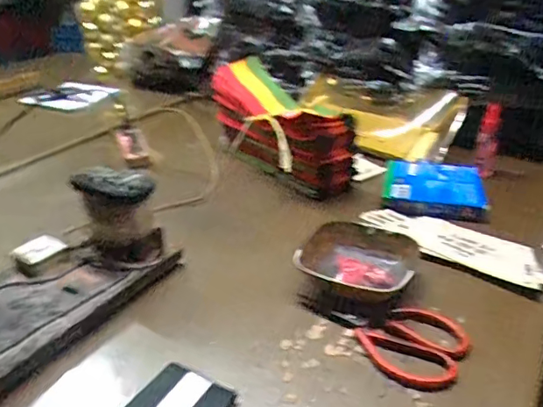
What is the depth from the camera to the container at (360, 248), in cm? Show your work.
Edges: (305, 242), (414, 272)
True size across the line of sight ~ 13.5 cm
Apparent size = sqrt((414 - 305)**2 + (272 - 242)**2) = 113 px
Focal length ~ 510 px
Distance = focal length * true size / apparent size = 510 * 13.5 / 113 = 60.9 cm
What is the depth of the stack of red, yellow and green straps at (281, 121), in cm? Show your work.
Edges: (210, 84), (354, 173)
True size across the line of sight ~ 28.8 cm
Apparent size = sqrt((354 - 210)**2 + (173 - 84)**2) = 169 px
Distance = focal length * true size / apparent size = 510 * 28.8 / 169 = 86.9 cm
